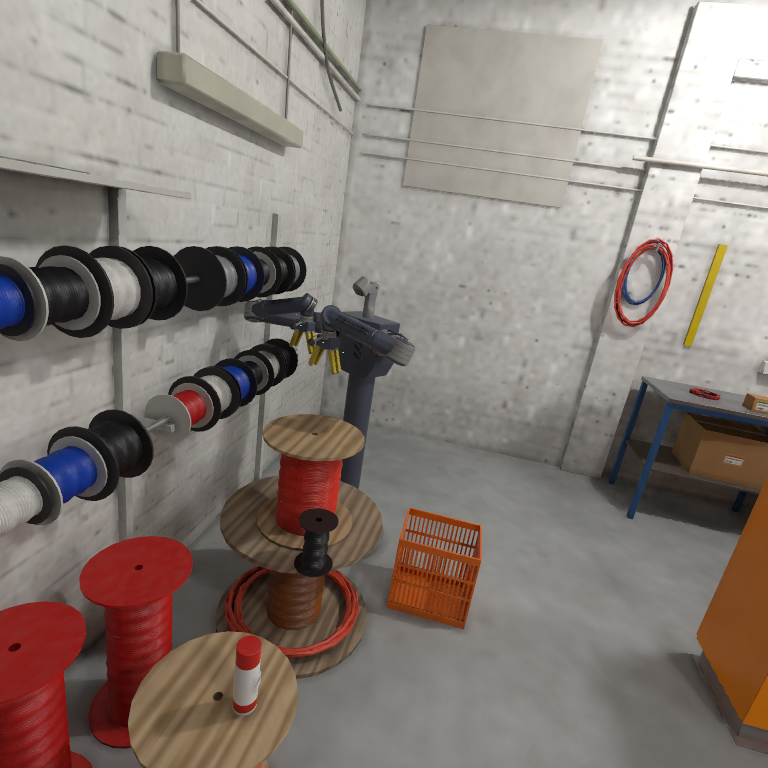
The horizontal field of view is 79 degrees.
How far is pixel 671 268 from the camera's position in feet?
11.700

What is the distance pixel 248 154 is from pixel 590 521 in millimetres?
3331

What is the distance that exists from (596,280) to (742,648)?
269.9cm

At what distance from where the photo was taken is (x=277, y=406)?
3.511 meters

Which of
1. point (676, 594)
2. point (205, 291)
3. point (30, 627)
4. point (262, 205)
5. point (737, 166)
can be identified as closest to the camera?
point (30, 627)

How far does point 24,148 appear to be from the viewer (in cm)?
127.4

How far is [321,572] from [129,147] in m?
1.676

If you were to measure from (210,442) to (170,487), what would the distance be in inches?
14.39

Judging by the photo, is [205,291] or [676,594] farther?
[676,594]

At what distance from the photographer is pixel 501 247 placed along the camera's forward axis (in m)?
3.911

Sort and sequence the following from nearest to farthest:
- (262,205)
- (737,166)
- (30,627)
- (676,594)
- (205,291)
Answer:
1. (30,627)
2. (205,291)
3. (262,205)
4. (676,594)
5. (737,166)

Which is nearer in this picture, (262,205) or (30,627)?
(30,627)

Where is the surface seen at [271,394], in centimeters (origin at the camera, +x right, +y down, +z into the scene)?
(-80.6, 7.5, 334.9)

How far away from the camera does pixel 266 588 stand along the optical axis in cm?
237.3

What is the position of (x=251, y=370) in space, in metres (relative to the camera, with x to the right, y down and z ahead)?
(-0.644, -0.066, 2.271)

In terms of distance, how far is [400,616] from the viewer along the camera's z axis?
7.732ft

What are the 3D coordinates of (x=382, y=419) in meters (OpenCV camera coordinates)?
(-0.015, 0.347, 4.562)

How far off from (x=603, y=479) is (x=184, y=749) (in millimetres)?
3935

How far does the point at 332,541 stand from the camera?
1939 mm

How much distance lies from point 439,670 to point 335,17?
390.4cm

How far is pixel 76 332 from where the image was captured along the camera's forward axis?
1.311m

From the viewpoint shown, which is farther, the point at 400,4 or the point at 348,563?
the point at 400,4

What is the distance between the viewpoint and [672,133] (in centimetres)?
339.8
